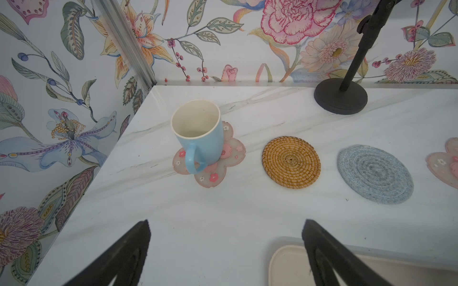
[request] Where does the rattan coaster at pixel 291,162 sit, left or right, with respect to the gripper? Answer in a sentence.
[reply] Relative to the gripper, the rattan coaster at pixel 291,162 is on the right.
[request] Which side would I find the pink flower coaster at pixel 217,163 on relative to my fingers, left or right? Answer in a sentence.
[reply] The pink flower coaster at pixel 217,163 lies to the gripper's left.
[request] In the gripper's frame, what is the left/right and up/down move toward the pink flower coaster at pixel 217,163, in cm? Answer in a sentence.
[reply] The alignment correction needed for the pink flower coaster at pixel 217,163 in the end effector's frame is 1.4 cm left and 10.2 cm down.
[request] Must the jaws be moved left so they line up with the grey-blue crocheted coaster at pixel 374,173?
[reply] no
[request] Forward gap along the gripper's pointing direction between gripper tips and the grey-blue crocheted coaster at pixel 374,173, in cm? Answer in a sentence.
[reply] The remaining forward travel before the fingers are even with the grey-blue crocheted coaster at pixel 374,173 is 16.1 cm.
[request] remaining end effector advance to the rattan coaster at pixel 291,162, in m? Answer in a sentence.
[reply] Depth-wise, along the approach, the rattan coaster at pixel 291,162 lies in front of the fingers by 0.196 m.
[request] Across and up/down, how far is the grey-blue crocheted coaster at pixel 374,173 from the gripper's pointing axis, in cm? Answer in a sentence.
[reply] Aligning the claw with the grey-blue crocheted coaster at pixel 374,173 in the gripper's own frame takes 26.1 cm right and 8.8 cm down.
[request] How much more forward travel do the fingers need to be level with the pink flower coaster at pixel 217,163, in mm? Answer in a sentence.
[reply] The forward distance from the fingertips along the gripper's axis to the pink flower coaster at pixel 217,163 is 213 mm.
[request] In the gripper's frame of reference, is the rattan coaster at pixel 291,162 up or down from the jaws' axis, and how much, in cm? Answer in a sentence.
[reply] The TCP, moving up or down in the gripper's frame to center on the rattan coaster at pixel 291,162, needs to go 8.9 cm down.
